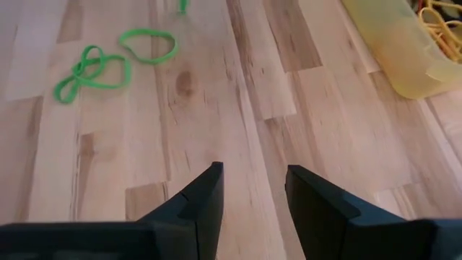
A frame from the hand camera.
Question: If you want to line up with the shallow translucent yellow plastic bin at pixel column 422, row 73, is it a left or a right move?
Answer: right

Question: how about the shallow translucent yellow plastic bin at pixel column 422, row 73, up or down from the gripper axis in the gripper cam?
Answer: up

Question: How far ahead of the fingertips is the shallow translucent yellow plastic bin at pixel column 422, row 73, measured along the gripper's pointing direction? Round it. Write numbers in words.
Answer: eleven centimetres

